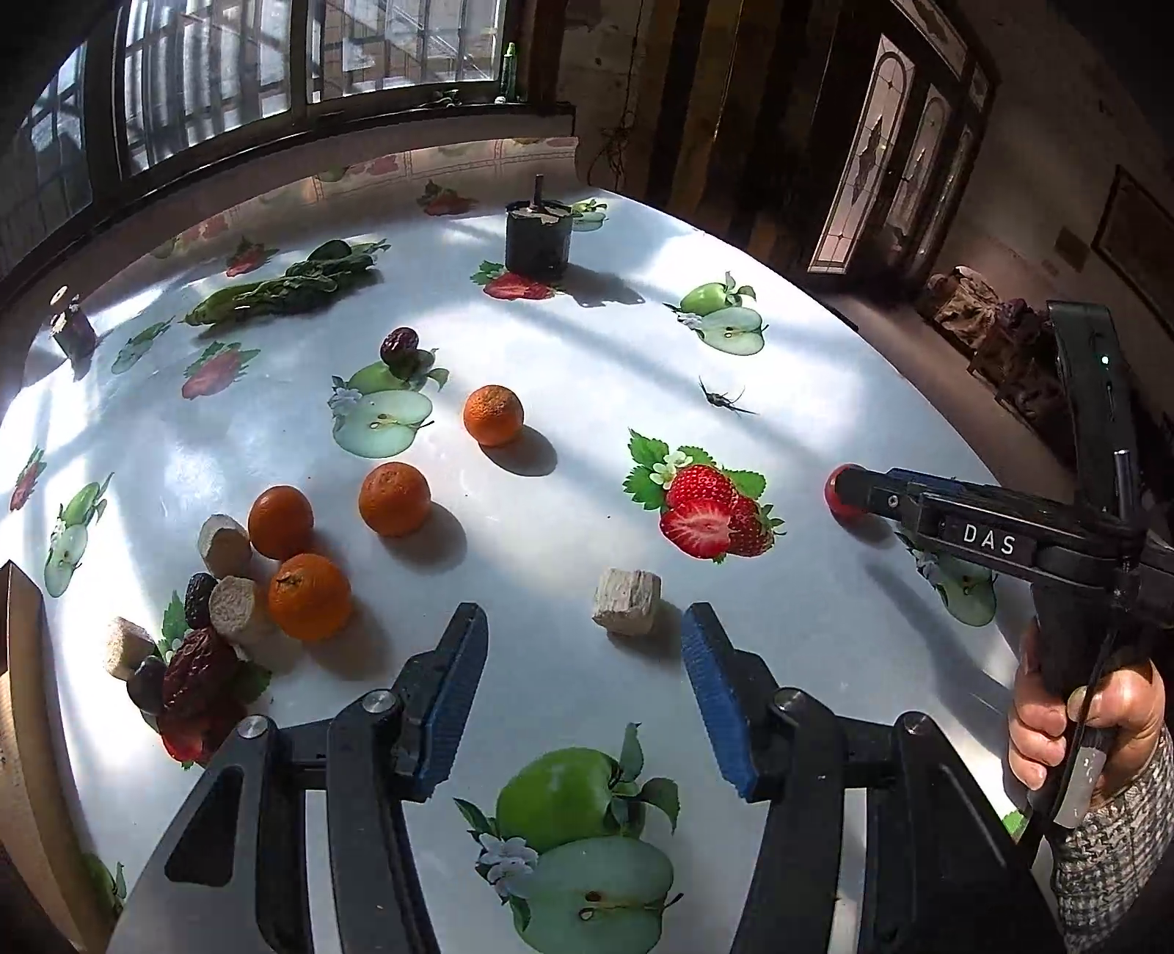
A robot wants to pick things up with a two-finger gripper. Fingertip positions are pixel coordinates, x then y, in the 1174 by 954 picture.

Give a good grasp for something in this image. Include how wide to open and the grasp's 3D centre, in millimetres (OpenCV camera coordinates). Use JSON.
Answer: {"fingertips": [[445, 431], [543, 424]], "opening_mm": 52, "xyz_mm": [-47, -35, 232]}

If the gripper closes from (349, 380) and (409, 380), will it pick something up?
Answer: No

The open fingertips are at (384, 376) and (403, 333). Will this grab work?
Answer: Yes

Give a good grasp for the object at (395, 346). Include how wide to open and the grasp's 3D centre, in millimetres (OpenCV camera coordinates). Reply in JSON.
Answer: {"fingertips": [[373, 352], [431, 353]], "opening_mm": 42, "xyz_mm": [-121, -93, 269]}

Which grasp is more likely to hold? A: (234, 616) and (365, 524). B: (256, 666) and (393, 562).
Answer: B

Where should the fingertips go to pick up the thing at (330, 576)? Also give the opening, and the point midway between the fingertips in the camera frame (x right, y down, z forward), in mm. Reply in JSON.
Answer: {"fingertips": [[274, 657], [363, 562]], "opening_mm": 58, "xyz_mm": [-110, 47, 159]}

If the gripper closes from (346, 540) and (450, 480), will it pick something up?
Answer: Yes

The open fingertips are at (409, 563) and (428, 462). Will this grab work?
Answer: Yes

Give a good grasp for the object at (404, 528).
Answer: [[344, 531], [453, 487]]

